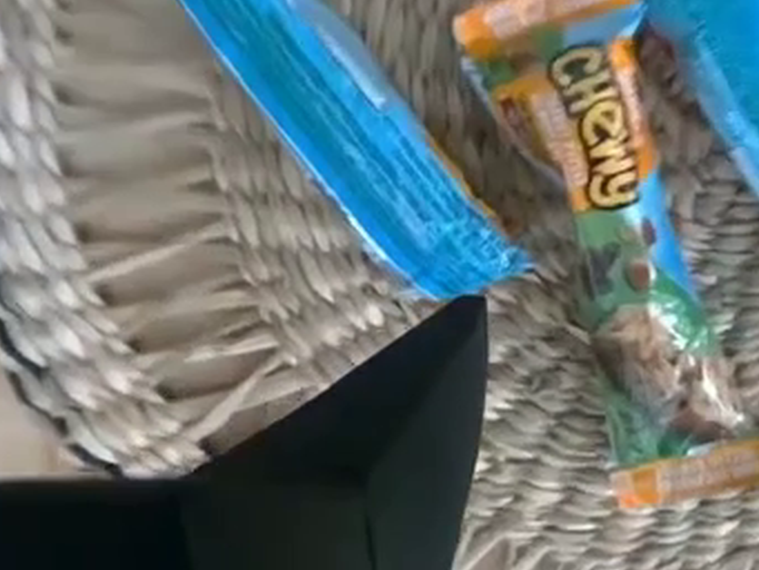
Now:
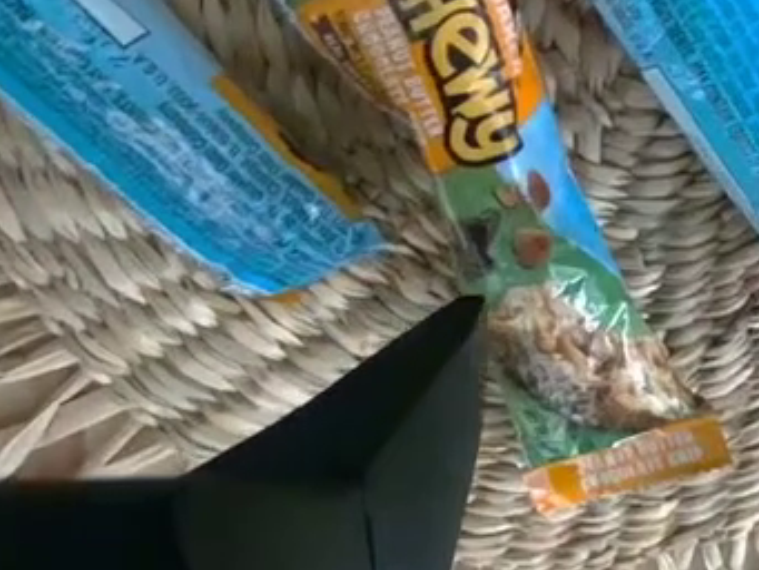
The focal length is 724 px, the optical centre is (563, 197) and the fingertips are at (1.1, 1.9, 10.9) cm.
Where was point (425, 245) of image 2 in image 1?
[549, 275]
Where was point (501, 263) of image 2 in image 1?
[616, 285]
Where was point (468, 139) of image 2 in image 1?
[602, 189]
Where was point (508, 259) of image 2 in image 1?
[621, 282]
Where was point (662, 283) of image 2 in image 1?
[734, 324]
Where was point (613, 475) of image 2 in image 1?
[685, 482]
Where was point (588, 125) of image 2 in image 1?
[684, 190]
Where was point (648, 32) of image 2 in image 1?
[737, 121]
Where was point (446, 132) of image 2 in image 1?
[588, 183]
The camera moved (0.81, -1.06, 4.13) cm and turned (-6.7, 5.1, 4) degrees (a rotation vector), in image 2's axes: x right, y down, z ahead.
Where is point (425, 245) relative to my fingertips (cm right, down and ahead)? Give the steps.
In image 1: (549, 275)
Lens distortion: small
Corrected for the turn = (549, 275) rotated by (6.7, -5.1, -4) degrees = (487, 193)
Disparity in x = 487 − 425 = 62 px
Pixels from centre = 487 − 563 = -76 px
Depth = (focal length × move right − pixels from centre × move ahead) / disparity = (724 × 0.81 − (-76) × 4.13) / 62 = (586.44 − (-313.88)) / 62 = 900.32 / 62 = 14.5 cm
Right of the camera = (x − centre x) × depth / focal length = (425 − 563) × 14.5 / 724 = -2.8 cm
Down from the camera = (y − centre y) × depth / focal length = (245 − 197) × 14.5 / 724 = 1.0 cm
From the fingertips = (right, down, depth) − fingertips = (-2.8, 1.0, 14.5) − (1.1, 1.9, 10.9) = (-3.9, -0.9, 3.6) cm
If I closed now, would that point be between the fingertips? no
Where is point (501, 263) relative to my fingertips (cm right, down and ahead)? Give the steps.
In image 1: (616, 285)
Lens distortion: small
Corrected for the turn = (616, 285) rotated by (6.7, -5.1, -4) degrees = (554, 198)
Disparity in y = 198 − 263 = -65 px
Pixels from centre = 198 − 197 = 1 px
Depth = (focal length × move down − pixels from centre × move ahead) / disparity = (724 × (-1.06) − 1 × 4.13) / (-65) = (-767.44 − 4.13) / (-65) = -771.57 / (-65) = 11.9 cm
Right of the camera = (x − centre x) × depth / focal length = (501 − 563) × 11.9 / 724 = -1.0 cm
Down from the camera = (y − centre y) × depth / focal length = (263 − 197) × 11.9 / 724 = 1.1 cm
From the fingertips = (right, down, depth) − fingertips = (-1.0, 1.1, 11.9) − (1.1, 1.9, 10.9) = (-2.1, -0.8, 1.0) cm
If I closed now, would that point be between the fingertips? maybe
